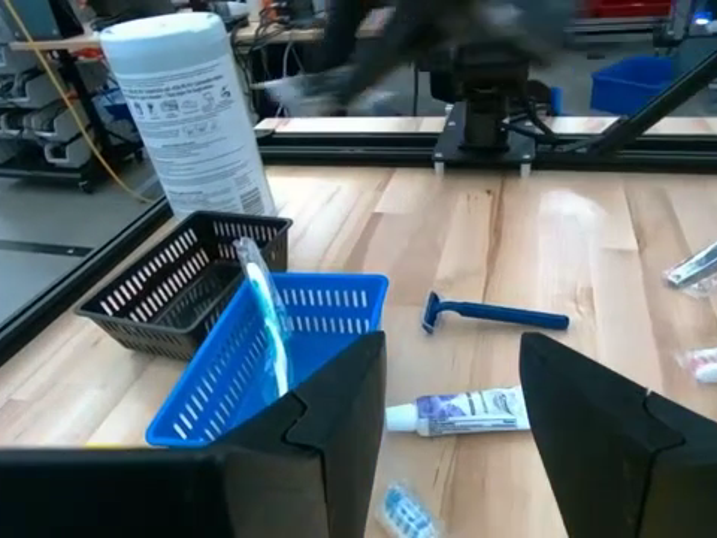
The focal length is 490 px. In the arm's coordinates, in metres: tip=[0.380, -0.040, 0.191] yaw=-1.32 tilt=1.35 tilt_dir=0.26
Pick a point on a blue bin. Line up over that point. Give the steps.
Blue bin: at (333, 301)
Where the gripper would land: below the picture
Error right in the picture ≈ -0.079 m
Error up in the picture ≈ 0.220 m
Picture right, in the arm's axes = (cos(yaw), sin(yaw)) = (cos(-1.32), sin(-1.32)) = (0.248, -0.969)
Picture up, in the arm's axes = (-sin(yaw), cos(yaw)) = (0.969, 0.248)
Move = error right × picture right + error up × picture up = -0.079 × (0.248, -0.969) + 0.220 × (0.969, 0.248) = (0.194, 0.131) m
Goal = tip + move = (0.380, -0.040) + (0.194, 0.131) = (0.574, 0.091) m
Distance to move = √(0.194² + 0.131²) = 0.234 m
Lined up before moving (within 0.02 m)? 0.234 ≥ 0.02, so no
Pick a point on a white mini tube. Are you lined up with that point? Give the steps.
White mini tube: at (483, 411)
Where the gripper would land: below the picture
Error right in the picture ≈ 0.026 m
Error up in the picture ≈ 0.131 m
Picture right, in the arm's axes = (cos(yaw), sin(yaw)) = (cos(-1.32), sin(-1.32)) = (0.248, -0.969)
Picture up, in the arm's axes = (-sin(yaw), cos(yaw)) = (0.969, 0.248)
Move = error right × picture right + error up × picture up = 0.026 × (0.248, -0.969) + 0.131 × (0.969, 0.248) = (0.133, 0.007) m
Goal = tip + move = (0.380, -0.040) + (0.133, 0.007) = (0.513, -0.033) m
Distance to move = √(0.133² + 0.007²) = 0.133 m
Lined up (within 0.02 m)? 0.133 ≥ 0.02, so no
